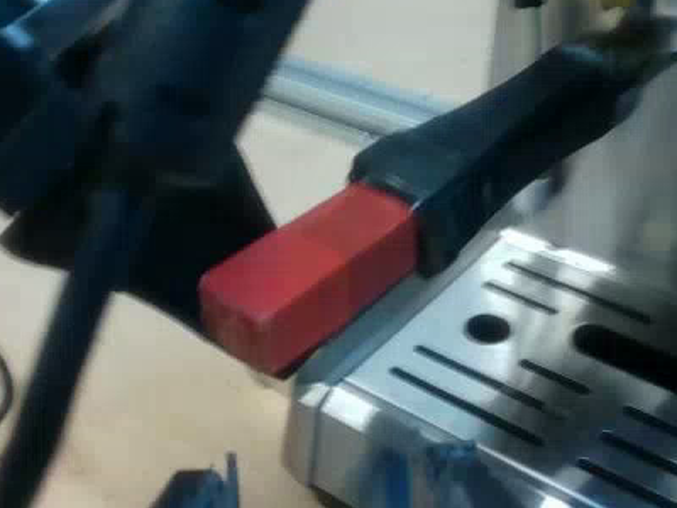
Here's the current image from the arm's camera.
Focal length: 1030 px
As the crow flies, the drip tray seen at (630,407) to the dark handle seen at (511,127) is 139 mm.
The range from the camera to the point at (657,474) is 340 mm.
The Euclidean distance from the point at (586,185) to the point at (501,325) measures 66 mm.
